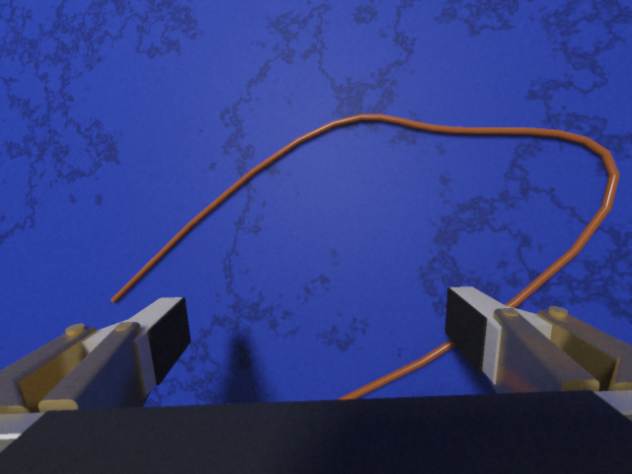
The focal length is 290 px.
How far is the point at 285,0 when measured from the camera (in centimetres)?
17.4

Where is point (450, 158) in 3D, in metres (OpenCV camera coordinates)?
(0.068, -0.040, 0.145)

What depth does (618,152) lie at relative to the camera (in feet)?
0.425

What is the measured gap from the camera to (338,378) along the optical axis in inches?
5.74

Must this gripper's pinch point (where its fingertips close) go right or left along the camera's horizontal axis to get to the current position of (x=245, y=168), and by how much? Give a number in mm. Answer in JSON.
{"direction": "left", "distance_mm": 42}

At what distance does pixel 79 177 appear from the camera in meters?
0.195

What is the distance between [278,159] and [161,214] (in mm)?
82

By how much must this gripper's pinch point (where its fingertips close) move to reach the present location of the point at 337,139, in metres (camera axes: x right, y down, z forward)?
(0.011, -0.086, 0.039)

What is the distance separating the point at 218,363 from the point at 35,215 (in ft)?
0.557

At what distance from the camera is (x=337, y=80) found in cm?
16.2

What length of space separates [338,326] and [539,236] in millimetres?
104

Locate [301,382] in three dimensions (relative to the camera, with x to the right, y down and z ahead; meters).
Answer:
(-0.007, 0.076, 0.149)

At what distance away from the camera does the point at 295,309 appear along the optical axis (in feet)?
0.505

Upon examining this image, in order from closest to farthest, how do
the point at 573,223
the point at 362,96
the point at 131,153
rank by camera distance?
the point at 573,223, the point at 362,96, the point at 131,153

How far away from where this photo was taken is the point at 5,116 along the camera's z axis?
216 mm

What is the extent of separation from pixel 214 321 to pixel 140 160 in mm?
114

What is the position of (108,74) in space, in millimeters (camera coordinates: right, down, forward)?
(-144, -112, 199)

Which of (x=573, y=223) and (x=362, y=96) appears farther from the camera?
(x=362, y=96)

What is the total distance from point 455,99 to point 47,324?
0.281m

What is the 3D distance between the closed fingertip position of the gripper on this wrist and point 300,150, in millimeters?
92

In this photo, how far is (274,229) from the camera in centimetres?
16.1

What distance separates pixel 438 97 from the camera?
149mm

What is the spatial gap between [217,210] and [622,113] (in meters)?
0.205

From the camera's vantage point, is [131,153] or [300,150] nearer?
[300,150]

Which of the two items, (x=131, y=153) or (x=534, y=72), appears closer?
(x=534, y=72)

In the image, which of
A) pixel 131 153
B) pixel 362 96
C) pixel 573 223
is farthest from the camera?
pixel 131 153
